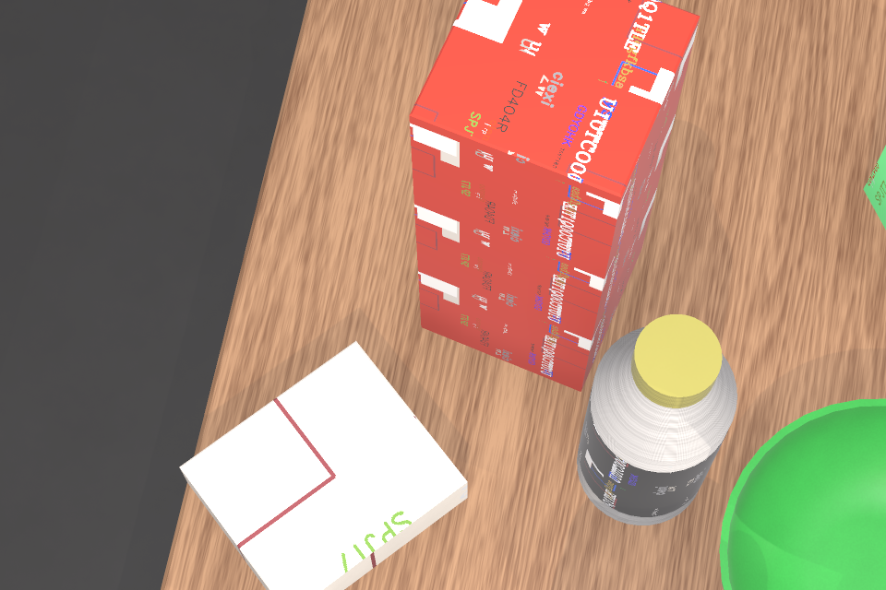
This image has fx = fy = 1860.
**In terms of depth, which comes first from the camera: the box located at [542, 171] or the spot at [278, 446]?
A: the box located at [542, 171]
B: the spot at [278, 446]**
A

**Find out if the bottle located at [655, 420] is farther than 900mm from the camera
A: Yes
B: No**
B

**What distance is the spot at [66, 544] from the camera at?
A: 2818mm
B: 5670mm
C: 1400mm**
C

